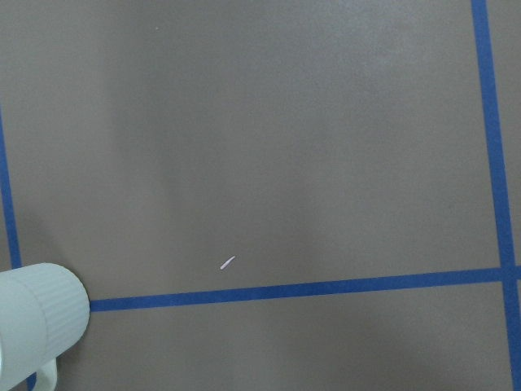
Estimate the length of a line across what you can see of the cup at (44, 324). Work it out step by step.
Actual size ≈ 8.1 cm
Opposite edges: (44, 263), (44, 367)
Size in the image = 367 - 263 = 104 px
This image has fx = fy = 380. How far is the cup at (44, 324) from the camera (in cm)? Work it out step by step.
Distance from the camera = focal length · actual size / size in the image = 380 · 8.1 / 104 = 29.6 cm
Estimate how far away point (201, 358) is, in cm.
30.5
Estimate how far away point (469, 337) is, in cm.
27.3
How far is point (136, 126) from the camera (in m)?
0.309
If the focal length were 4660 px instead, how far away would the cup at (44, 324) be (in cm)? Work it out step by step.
Distance from the camera = focal length · actual size / size in the image = 4660 · 8.1 / 104 = 362.9 cm
